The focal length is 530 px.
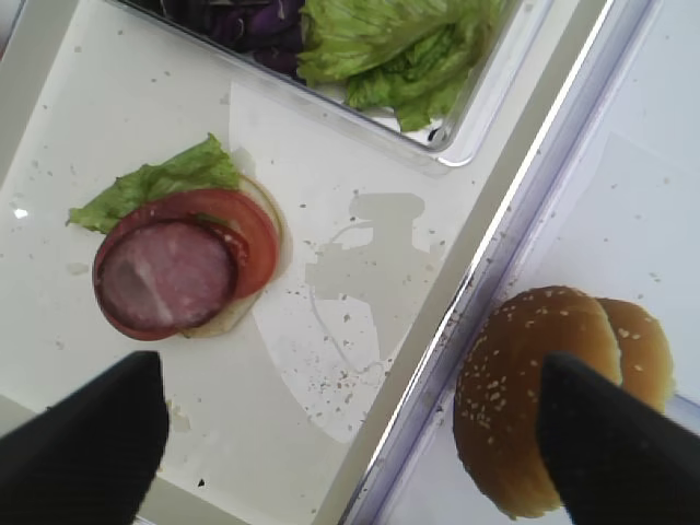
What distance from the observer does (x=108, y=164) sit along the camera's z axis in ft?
0.946

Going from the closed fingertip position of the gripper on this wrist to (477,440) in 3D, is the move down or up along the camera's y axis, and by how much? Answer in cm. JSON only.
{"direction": "down", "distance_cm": 4.1}

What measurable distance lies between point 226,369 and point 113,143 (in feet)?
0.445

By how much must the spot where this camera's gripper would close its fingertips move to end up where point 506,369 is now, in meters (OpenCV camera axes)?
(0.058, 0.013, 0.082)

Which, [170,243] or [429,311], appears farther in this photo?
[429,311]

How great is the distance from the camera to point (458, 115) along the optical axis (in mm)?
232

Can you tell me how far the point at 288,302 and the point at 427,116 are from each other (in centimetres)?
12.1

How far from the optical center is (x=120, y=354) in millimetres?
295

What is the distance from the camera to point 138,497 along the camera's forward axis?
0.106m

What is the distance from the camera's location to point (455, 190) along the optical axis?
0.276m

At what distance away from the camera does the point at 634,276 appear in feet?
0.898

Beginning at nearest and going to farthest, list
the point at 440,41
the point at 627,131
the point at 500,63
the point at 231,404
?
the point at 500,63
the point at 440,41
the point at 627,131
the point at 231,404

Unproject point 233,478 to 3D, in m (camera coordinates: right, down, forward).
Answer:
(-0.066, 0.128, 0.296)

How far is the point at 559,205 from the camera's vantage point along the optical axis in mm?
274

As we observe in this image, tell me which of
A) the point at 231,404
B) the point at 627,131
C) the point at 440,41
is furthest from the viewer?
the point at 231,404

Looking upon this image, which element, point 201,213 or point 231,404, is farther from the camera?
point 231,404

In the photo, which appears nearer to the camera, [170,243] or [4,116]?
[170,243]

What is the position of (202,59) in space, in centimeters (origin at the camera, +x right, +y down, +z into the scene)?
(-7.9, -9.7, 28.1)

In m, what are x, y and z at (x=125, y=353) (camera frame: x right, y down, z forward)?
(-0.125, 0.059, 0.295)

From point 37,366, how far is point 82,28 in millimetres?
186

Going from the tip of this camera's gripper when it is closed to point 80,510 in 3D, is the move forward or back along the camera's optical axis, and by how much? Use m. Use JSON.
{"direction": "back", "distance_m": 0.033}

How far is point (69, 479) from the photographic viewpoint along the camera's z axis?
83 mm

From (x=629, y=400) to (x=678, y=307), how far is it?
0.699ft

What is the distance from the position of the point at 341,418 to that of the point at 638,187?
19.4cm

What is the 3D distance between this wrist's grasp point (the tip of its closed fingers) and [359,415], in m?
0.177

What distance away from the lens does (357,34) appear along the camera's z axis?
0.253m

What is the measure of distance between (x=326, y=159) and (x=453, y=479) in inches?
7.25
